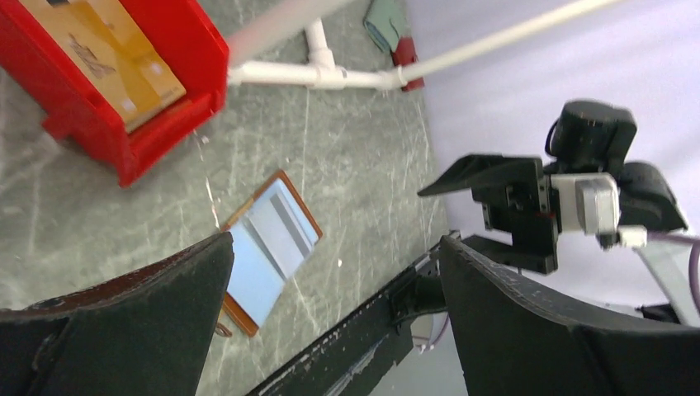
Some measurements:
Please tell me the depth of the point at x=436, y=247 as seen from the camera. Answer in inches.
30.4 inches
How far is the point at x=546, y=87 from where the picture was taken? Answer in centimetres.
73.0 centimetres
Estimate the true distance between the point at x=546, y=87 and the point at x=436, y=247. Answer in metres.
0.404 metres
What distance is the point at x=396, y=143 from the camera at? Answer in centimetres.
68.0 centimetres
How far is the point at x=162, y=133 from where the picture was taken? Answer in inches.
10.5 inches
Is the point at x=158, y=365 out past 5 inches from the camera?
no
